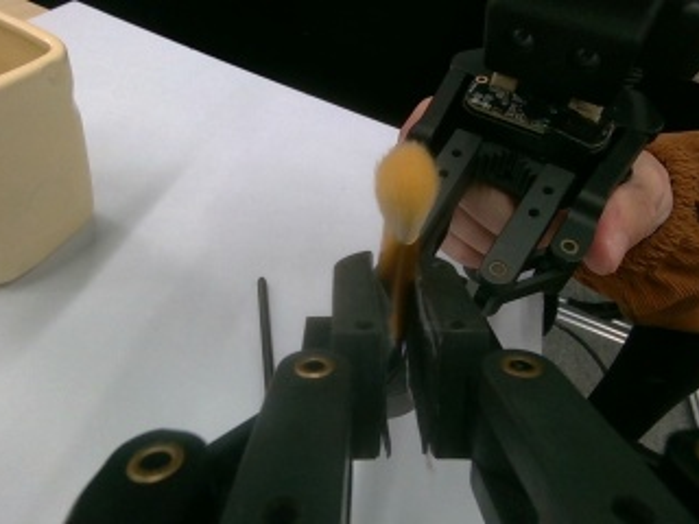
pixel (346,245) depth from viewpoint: 34 cm
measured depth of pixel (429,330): 8 cm
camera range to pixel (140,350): 24 cm
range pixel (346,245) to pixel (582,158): 19 cm
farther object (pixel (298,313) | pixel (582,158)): pixel (298,313)
